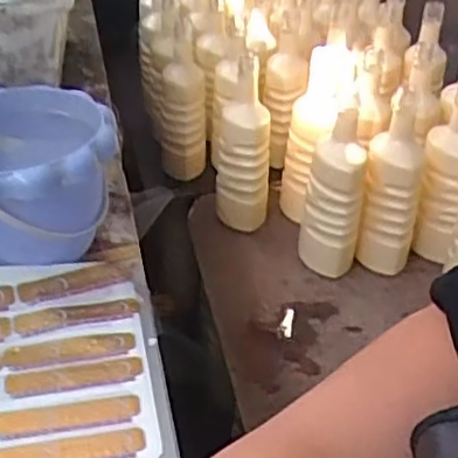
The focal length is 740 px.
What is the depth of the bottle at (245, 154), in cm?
106.6
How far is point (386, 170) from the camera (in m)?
0.99
